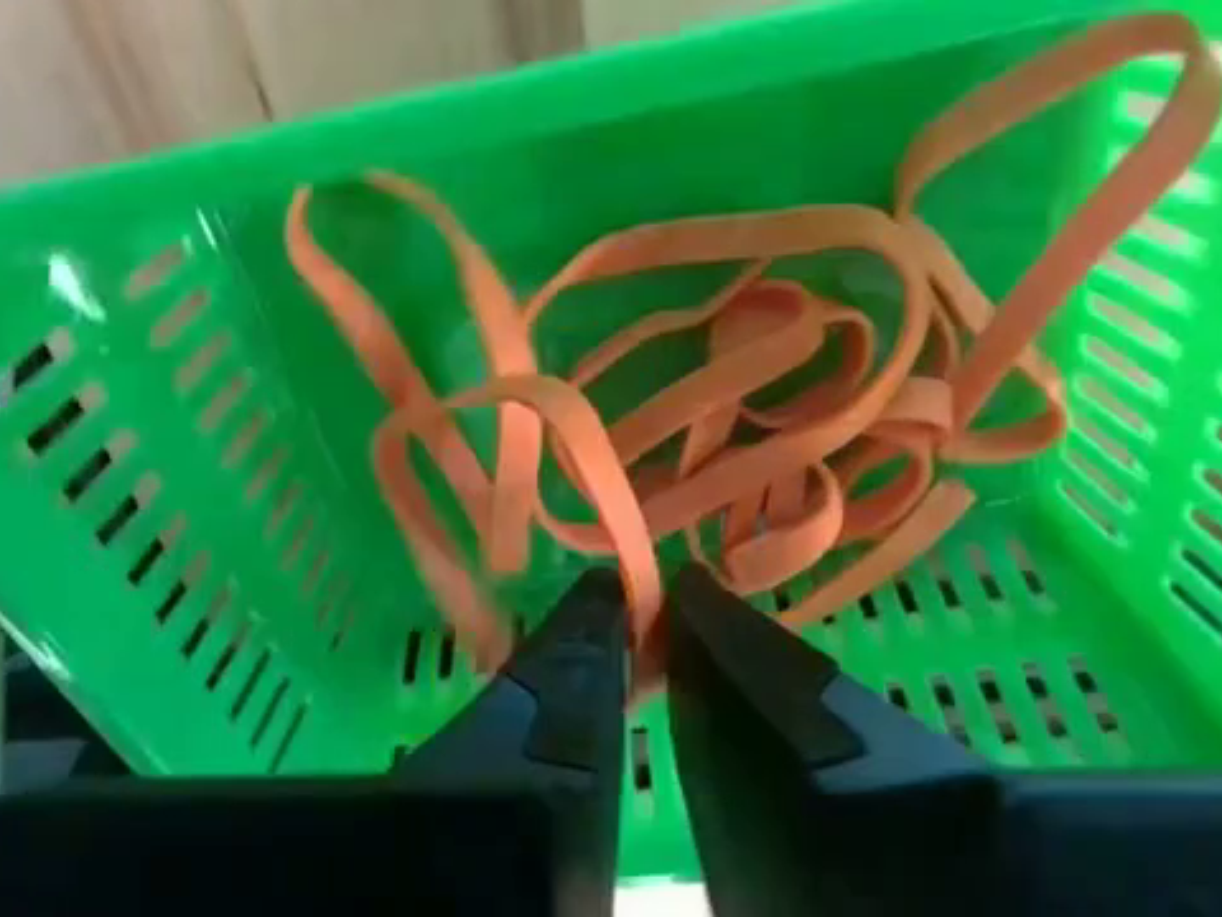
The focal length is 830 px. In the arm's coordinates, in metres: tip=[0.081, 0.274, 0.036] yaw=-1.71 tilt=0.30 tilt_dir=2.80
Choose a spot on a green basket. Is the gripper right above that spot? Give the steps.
Green basket: pixel (62, 355)
Spot straight below the gripper: (651, 481)
Error right in the picture ≈ -0.069 m
Error up in the picture ≈ 0.033 m
Picture right, in the arm's axes = (cos(yaw), sin(yaw)) = (cos(-1.71), sin(-1.71)) = (-0.139, -0.990)
Picture up, in the arm's axes = (-sin(yaw), cos(yaw)) = (0.990, -0.139)
Move = error right · picture right + error up · picture up = -0.069 · (-0.139, -0.990) + 0.033 · (0.990, -0.139) = (0.042, 0.064) m
Target = tip + move = (0.081, 0.274) + (0.042, 0.064) = (0.123, 0.338) m
Length of the move = √(0.042² + 0.064²) = 0.077 m
Lined up (within 0.02 m)? 0.077 ≥ 0.02, so no
